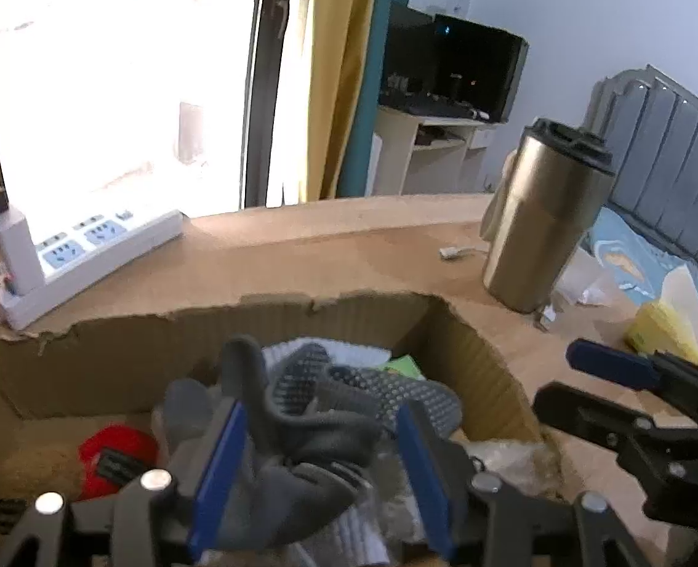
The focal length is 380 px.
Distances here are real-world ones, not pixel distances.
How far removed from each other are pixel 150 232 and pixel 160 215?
0.02m

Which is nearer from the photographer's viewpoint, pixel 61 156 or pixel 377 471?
pixel 377 471

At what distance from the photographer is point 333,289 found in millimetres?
307

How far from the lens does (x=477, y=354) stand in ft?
0.61

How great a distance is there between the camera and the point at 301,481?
11.5 cm

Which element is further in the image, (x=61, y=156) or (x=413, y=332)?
(x=61, y=156)

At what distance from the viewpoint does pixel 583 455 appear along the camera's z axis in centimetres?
21.0

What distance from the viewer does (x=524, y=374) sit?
265 millimetres

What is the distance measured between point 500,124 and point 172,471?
6.193ft

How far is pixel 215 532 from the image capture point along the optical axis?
0.228 ft

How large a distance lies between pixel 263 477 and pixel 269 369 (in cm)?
5.3

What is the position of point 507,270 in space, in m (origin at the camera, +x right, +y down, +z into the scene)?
(0.142, -0.013, 0.316)

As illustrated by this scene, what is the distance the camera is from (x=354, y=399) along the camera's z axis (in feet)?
0.46

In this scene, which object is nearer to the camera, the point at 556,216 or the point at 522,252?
the point at 556,216

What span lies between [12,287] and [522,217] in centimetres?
40.4

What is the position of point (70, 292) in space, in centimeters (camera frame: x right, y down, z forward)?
(-21.9, 0.2, 23.9)

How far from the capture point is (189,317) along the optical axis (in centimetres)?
16.0

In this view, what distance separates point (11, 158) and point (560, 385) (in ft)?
6.86

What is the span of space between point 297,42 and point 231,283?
80.7 cm

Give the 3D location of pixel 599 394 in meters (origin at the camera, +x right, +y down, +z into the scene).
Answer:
(0.216, 0.088, 0.259)

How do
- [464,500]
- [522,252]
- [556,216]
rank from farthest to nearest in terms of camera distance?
[522,252] > [556,216] > [464,500]

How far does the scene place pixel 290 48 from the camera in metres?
0.97

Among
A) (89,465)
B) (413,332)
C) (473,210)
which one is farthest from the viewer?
(473,210)
